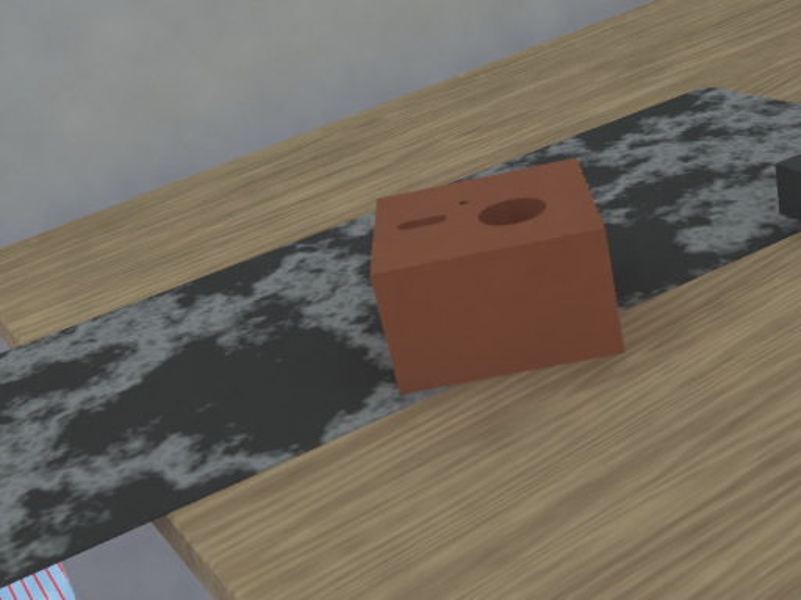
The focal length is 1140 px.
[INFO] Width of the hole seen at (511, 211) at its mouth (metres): 0.033
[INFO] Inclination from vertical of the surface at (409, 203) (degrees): 90
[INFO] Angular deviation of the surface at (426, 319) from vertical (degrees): 0
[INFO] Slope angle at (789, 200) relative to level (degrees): 90
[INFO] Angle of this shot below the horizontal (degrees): 24
